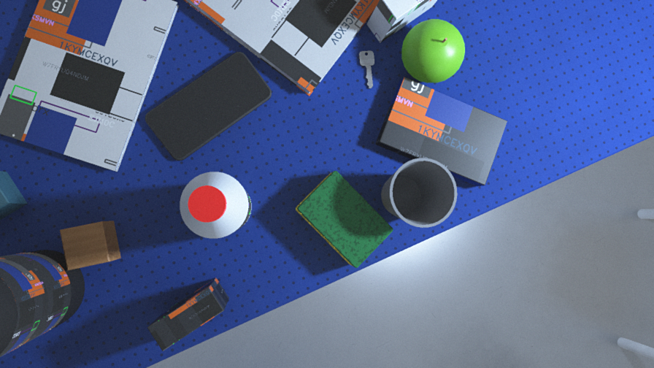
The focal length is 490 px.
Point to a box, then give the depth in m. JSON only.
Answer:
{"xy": [441, 131], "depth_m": 0.602}

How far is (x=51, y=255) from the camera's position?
0.532 metres

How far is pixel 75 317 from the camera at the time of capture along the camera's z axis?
0.560 meters

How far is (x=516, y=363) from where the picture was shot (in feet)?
4.564

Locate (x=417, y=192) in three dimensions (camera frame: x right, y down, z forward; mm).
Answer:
(112, 10, 614)

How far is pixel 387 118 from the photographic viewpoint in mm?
600

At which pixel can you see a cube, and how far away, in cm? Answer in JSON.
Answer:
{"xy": [90, 244], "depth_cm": 52.5}

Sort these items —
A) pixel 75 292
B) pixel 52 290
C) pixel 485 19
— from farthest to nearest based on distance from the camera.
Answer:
pixel 485 19, pixel 75 292, pixel 52 290

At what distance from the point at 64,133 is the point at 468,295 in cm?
114.0

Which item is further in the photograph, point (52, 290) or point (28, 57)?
point (28, 57)

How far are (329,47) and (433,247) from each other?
906 mm

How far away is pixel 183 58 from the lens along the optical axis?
59.2cm

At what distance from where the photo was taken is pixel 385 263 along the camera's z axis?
1.361m

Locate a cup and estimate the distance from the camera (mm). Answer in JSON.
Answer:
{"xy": [420, 193], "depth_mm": 614}

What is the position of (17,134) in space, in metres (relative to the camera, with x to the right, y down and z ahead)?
(-0.347, -0.055, 0.553)

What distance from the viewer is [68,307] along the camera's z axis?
523 mm

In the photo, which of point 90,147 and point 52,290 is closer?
point 52,290

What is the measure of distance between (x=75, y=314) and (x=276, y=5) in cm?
42.6

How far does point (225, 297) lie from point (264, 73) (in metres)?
0.270

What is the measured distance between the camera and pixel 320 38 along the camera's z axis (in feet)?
1.948
